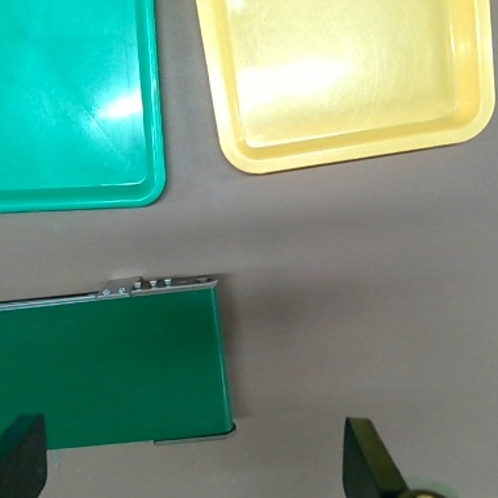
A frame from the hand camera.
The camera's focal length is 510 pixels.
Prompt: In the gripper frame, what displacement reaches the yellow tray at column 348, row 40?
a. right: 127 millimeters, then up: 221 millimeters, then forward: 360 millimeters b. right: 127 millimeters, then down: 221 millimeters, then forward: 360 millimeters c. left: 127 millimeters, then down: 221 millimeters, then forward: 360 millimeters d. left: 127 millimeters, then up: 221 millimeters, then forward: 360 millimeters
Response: a. right: 127 millimeters, then up: 221 millimeters, then forward: 360 millimeters

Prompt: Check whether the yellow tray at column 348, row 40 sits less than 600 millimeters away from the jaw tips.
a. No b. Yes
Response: b. Yes

